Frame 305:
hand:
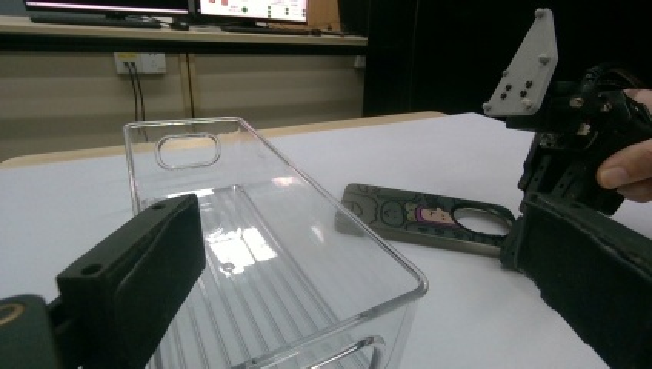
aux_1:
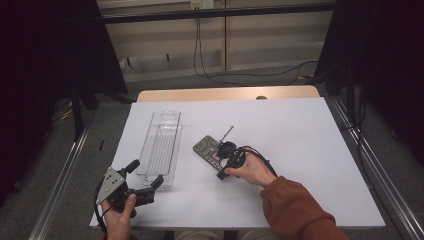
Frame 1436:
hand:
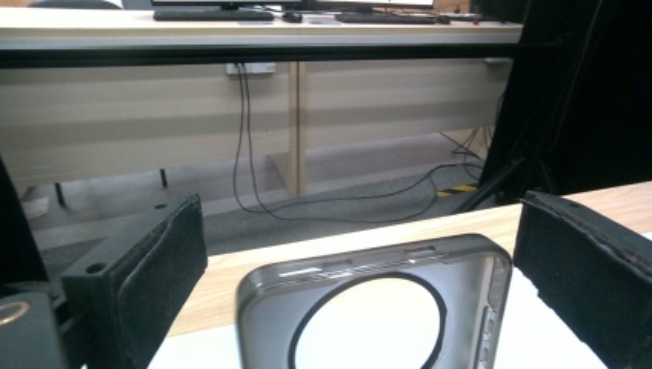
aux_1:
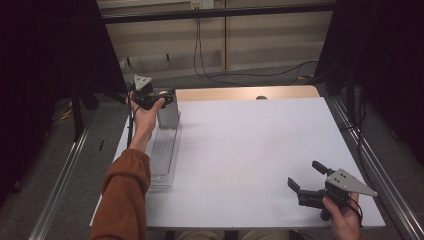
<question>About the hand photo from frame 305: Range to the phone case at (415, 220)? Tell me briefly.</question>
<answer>The depth of the phone case at (415, 220) is 11.6 inches.</answer>
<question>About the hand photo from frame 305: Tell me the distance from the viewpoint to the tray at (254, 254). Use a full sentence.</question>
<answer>The estimated depth of the tray at (254, 254) from the camera is 10.1 inches.</answer>
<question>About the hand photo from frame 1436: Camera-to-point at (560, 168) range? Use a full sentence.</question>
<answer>The distance from the camera to the point at (560, 168) is 54.8 inches.</answer>
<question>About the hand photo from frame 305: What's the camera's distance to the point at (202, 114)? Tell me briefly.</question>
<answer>The camera depth at the point at (202, 114) is 61.5 inches.</answer>
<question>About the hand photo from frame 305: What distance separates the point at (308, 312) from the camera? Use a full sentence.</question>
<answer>The camera's distance to the point at (308, 312) comes out to 8.2 inches.</answer>
